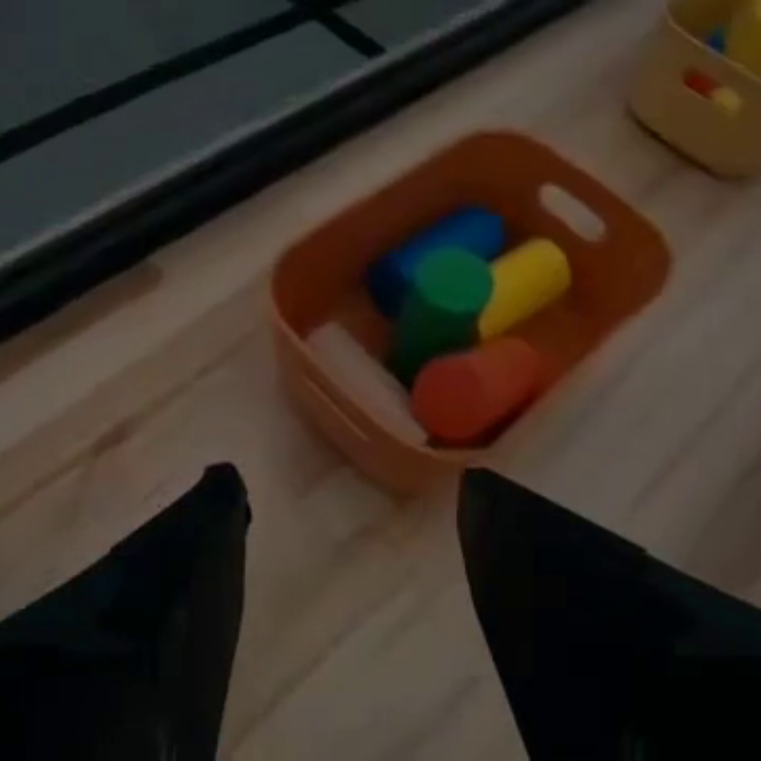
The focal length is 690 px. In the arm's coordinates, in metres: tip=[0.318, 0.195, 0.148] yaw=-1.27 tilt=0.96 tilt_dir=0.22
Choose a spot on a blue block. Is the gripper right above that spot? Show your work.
Blue block: at (472, 231)
Going straight down, the gripper lands at: (281, 690)
Gap right in the picture: about 0.077 m
Gap up in the picture: about 0.181 m
Picture right, in the arm's axes = (cos(yaw), sin(yaw)) = (cos(-1.27), sin(-1.27)) = (0.296, -0.955)
Picture up, in the arm's axes = (-sin(yaw), cos(yaw)) = (0.955, 0.296)
Move = gap right * picture right + gap up * picture up = 0.077 * (0.296, -0.955) + 0.181 * (0.955, 0.296) = (0.196, -0.020) m
New position = tip + move = (0.318, 0.195) + (0.196, -0.020) = (0.514, 0.175) m
Distance to move = sqrt(0.196^2 + (-0.020)^2) = 0.197 m
Lined up (within 0.02 m)? 0.197 >= 0.02, so no
